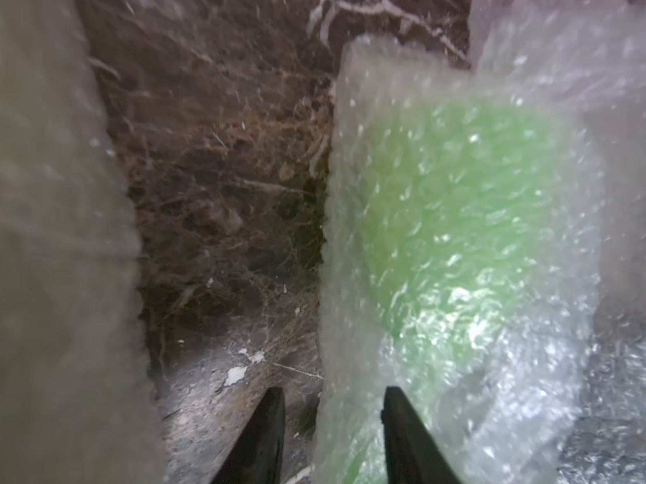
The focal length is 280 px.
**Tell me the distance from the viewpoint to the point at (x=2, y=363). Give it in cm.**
About 8.8 cm

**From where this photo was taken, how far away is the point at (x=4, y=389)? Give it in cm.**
About 8.8 cm

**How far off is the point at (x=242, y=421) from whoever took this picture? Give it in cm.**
About 13.7 cm

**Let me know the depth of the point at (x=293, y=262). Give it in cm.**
About 14.8 cm

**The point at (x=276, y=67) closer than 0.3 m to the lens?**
Yes

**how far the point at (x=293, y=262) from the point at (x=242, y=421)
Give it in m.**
About 0.076 m

